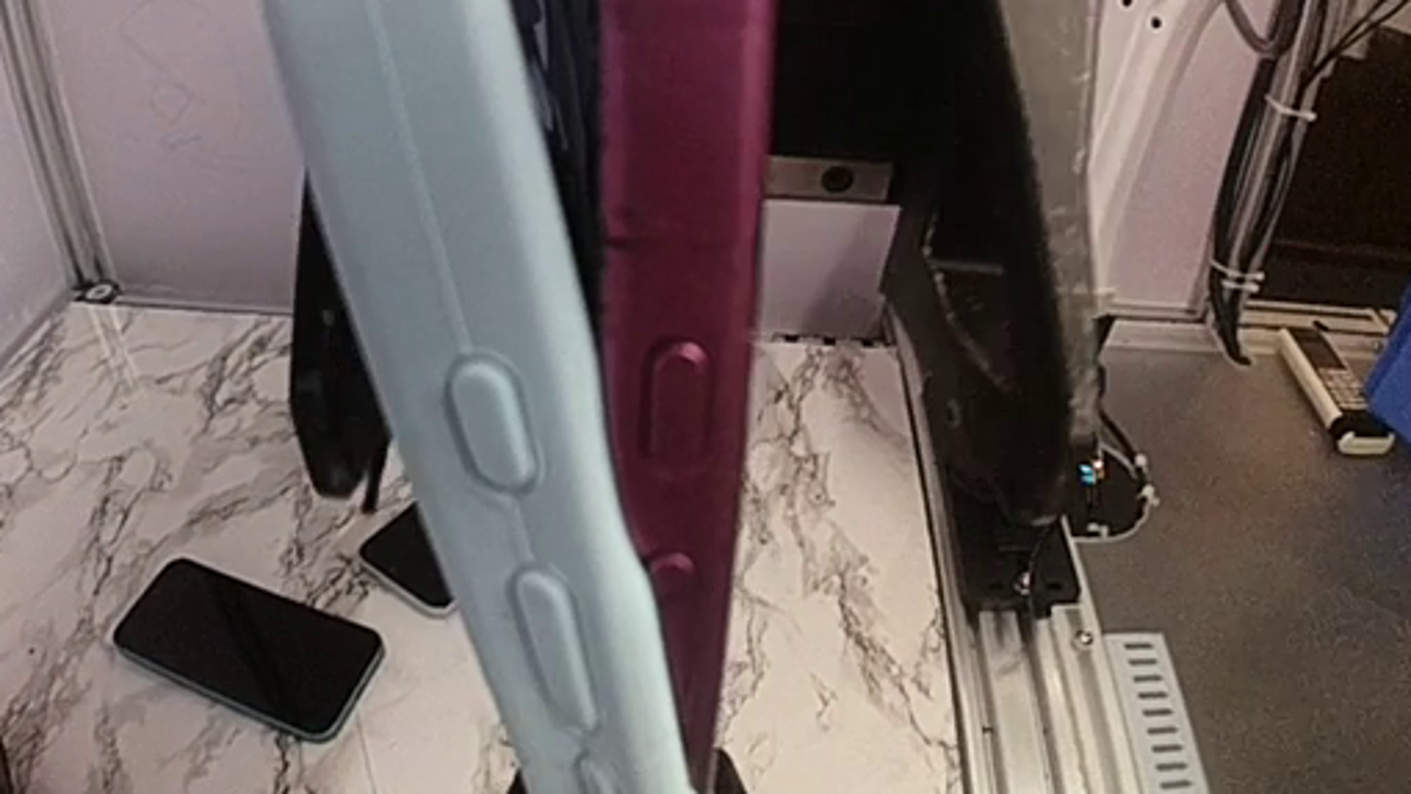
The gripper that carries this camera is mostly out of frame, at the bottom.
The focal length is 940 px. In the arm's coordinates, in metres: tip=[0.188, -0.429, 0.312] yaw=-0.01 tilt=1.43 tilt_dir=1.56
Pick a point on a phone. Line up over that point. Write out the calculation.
Phone: pixel (684, 178)
Going straight down, the gripper lands at: (626, 792)
Error right in the picture ~ 0.004 m
Error up in the picture ~ -0.005 m, ignoring height (the point only appears above the landing spot because of the viewpoint)
Picture right, in the arm's axes = (cos(yaw), sin(yaw)) = (cos(-0.01), sin(-0.01)) = (1.000, -0.010)
Picture up, in the arm's axes = (-sin(yaw), cos(yaw)) = (0.010, 1.000)
Move = error right * picture right + error up * picture up = 0.004 * (1.000, -0.010) + (-0.005) * (0.010, 1.000) = (0.004, -0.005) m
Target = tip + move = (0.188, -0.429) + (0.004, -0.005) = (0.192, -0.434) m
Distance to move = sqrt(0.004**2 + (-0.005)**2) = 0.006 m
Lined up before moving (within 0.02 m)? 0.006 < 0.02, so yes
